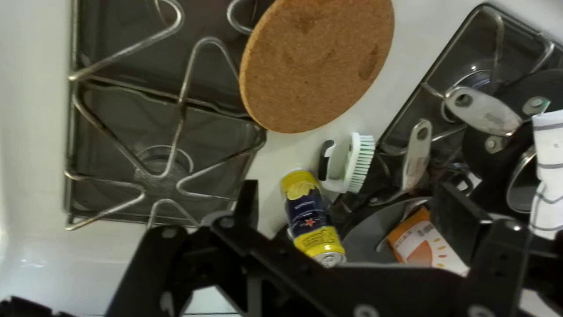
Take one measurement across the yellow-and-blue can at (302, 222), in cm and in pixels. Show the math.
Actual size ≈ 5.3 cm
Opposite edges: (288, 228), (326, 213)
Size in pixels = √((326 - 288)² + (228 - 213)²) = 41 px
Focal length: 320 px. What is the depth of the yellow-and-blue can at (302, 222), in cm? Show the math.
Distance from the camera = focal length × actual size / size in pixels = 320 × 5.3 / 41 = 41.4 cm
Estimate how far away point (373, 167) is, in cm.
49.4
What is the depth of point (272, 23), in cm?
27.9
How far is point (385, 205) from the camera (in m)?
0.45
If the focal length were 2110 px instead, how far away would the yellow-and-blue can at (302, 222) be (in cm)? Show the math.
Distance from the camera = focal length × actual size / size in pixels = 2110 × 5.3 / 41 = 272.8 cm
